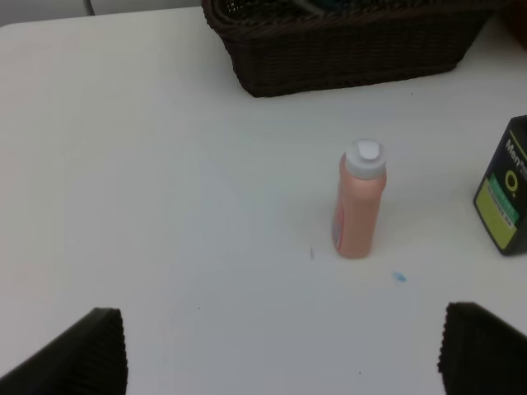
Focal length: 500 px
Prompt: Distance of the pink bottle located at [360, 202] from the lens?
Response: ~0.36 metres

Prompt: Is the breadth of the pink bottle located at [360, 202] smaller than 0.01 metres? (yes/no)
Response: no

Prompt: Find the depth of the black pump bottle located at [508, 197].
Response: ~0.39 metres

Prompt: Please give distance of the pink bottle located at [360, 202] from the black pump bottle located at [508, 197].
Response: ~0.12 metres

